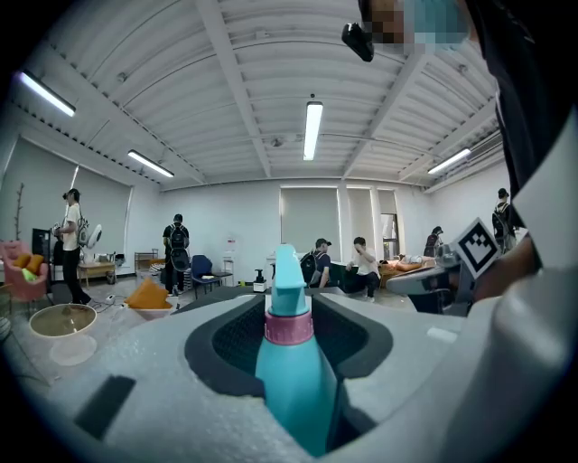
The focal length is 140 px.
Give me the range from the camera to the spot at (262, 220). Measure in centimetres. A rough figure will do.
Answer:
342 centimetres.
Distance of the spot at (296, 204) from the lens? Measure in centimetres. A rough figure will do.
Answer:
353 centimetres.
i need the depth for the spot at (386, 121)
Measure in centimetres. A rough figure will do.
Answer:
143 centimetres.
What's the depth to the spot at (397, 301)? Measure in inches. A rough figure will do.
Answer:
73 inches.
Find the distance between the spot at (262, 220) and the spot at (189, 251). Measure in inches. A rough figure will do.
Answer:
91 inches.
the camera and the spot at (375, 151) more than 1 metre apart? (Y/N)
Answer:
Y.
